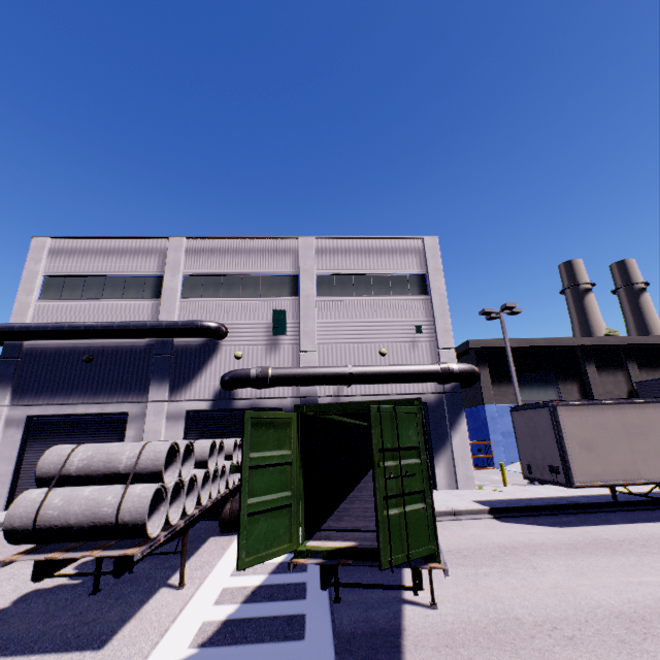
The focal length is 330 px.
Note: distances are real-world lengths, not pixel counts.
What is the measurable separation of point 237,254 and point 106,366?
9.64 m

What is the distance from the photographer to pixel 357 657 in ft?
16.1

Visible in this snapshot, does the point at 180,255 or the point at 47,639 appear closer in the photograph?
the point at 47,639

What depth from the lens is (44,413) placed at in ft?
56.2

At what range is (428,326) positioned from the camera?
19.7 metres

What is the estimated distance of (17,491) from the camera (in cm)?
1625

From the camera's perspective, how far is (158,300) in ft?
63.4

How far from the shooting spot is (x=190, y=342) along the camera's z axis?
1866 cm

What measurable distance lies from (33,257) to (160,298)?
7962 millimetres

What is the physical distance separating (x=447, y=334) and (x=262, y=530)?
17.1 metres

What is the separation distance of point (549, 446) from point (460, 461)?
20.2 feet

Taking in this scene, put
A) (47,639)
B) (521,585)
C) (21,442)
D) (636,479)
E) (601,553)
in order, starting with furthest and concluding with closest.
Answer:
(21,442), (636,479), (601,553), (521,585), (47,639)

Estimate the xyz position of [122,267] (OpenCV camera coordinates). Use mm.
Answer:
(-12495, -3752, 19844)

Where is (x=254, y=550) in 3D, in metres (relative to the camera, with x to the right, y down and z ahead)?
(-0.98, 2.84, 4.26)

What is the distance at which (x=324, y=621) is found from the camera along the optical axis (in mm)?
5895

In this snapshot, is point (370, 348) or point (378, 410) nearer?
point (378, 410)

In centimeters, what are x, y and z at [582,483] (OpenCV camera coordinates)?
(837, 508, 1095)

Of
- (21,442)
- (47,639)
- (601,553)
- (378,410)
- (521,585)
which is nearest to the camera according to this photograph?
(378,410)

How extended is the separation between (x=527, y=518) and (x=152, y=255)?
2296 centimetres

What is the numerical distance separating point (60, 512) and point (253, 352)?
43.5 feet

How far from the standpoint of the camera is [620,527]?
1065cm

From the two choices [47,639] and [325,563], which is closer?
[325,563]

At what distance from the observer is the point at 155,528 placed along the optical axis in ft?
19.8
